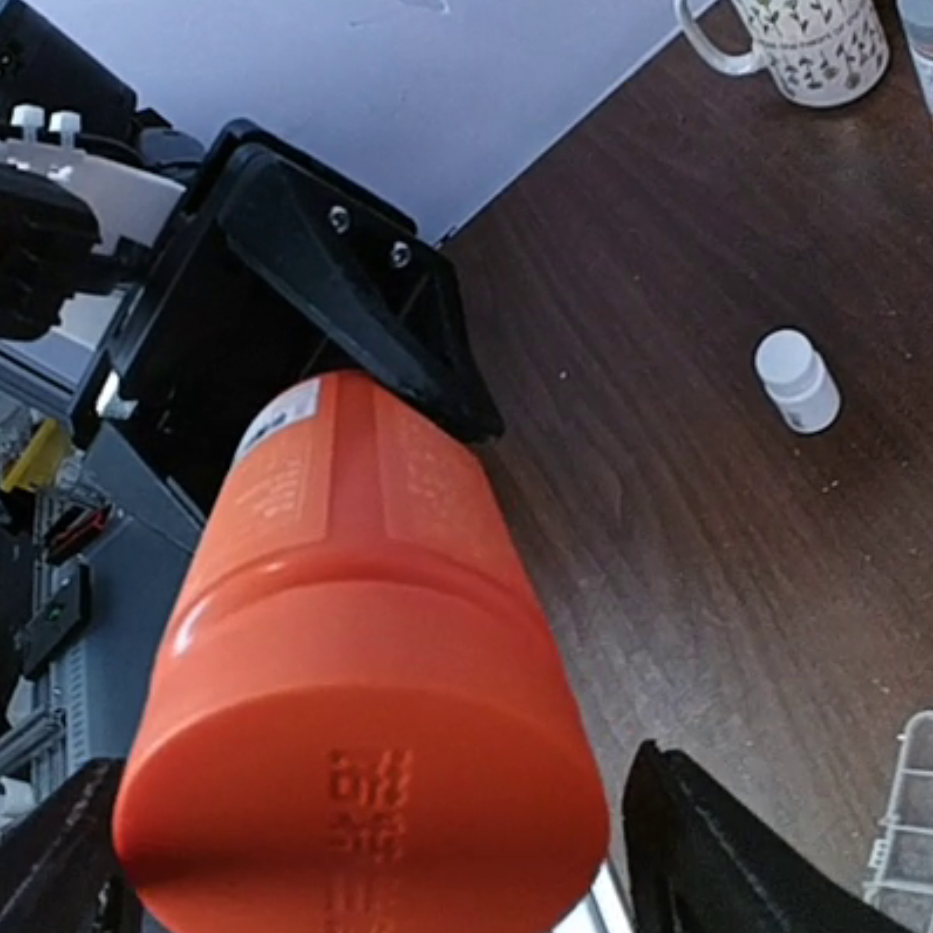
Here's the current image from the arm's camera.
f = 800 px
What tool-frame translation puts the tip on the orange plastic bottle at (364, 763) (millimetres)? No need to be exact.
2 to the left, 28 up and 16 back
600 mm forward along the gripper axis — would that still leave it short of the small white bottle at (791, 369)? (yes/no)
no
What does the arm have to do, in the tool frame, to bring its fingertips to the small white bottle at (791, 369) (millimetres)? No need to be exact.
195 to the right, 46 down and 252 forward
